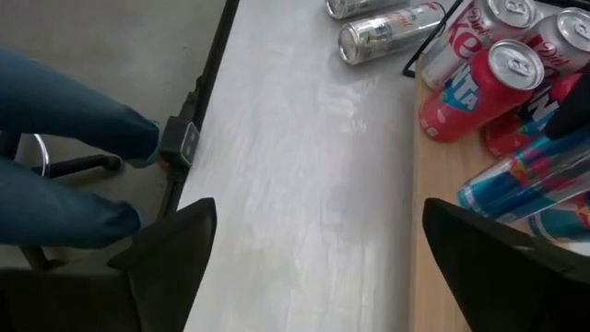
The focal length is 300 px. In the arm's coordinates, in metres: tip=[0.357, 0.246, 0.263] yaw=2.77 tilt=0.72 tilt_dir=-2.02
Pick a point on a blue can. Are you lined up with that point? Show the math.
Blue can: at (539, 176)
Going straight down, the gripper lands at: (286, 259)
Error right in the picture ≈ 0.194 m
Error up in the picture ≈ 0.054 m
Picture right, in the arm's axes = (cos(yaw), sin(yaw)) = (cos(2.77), sin(2.77)) = (-0.932, 0.363)
Picture up, in the arm's axes = (-sin(yaw), cos(yaw)) = (-0.363, -0.932)
Move = error right * picture right + error up * picture up = 0.194 * (-0.932, 0.363) + 0.054 * (-0.363, -0.932) = (-0.200, 0.020) m
Goal = tip + move = (0.357, 0.246) + (-0.200, 0.020) = (0.157, 0.266) m
Distance to move = sqrt((-0.200)^2 + 0.020^2) = 0.201 m
Lined up (within 0.02 m)? 0.201 >= 0.02, so no
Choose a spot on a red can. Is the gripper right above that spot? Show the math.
Red can: at (514, 129)
Going straight down, the gripper lands at: (286, 259)
Error right in the picture ≈ 0.253 m
Error up in the picture ≈ 0.135 m
Picture right, in the arm's axes = (cos(yaw), sin(yaw)) = (cos(2.77), sin(2.77)) = (-0.932, 0.363)
Picture up, in the arm's axes = (-sin(yaw), cos(yaw)) = (-0.363, -0.932)
Move = error right * picture right + error up * picture up = 0.253 * (-0.932, 0.363) + 0.135 * (-0.363, -0.932) = (-0.285, -0.034) m
Goal = tip + move = (0.357, 0.246) + (-0.285, -0.034) = (0.072, 0.212) m
Distance to move = sqrt((-0.285)^2 + (-0.034)^2) = 0.287 m
Lined up (within 0.02 m)? 0.287 >= 0.02, so no
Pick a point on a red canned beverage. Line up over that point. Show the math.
Red canned beverage: at (492, 83)
Going straight down, the gripper lands at: (286, 259)
Error right in the picture ≈ 0.180 m
Error up in the picture ≈ 0.145 m
Picture right, in the arm's axes = (cos(yaw), sin(yaw)) = (cos(2.77), sin(2.77)) = (-0.932, 0.363)
Picture up, in the arm's axes = (-sin(yaw), cos(yaw)) = (-0.363, -0.932)
Move = error right * picture right + error up * picture up = 0.180 * (-0.932, 0.363) + 0.145 * (-0.363, -0.932) = (-0.220, -0.070) m
Goal = tip + move = (0.357, 0.246) + (-0.220, -0.070) = (0.137, 0.176) m
Distance to move = sqrt((-0.220)^2 + (-0.070)^2) = 0.231 m
Already lined up (within 0.02 m)? 0.231 >= 0.02, so no
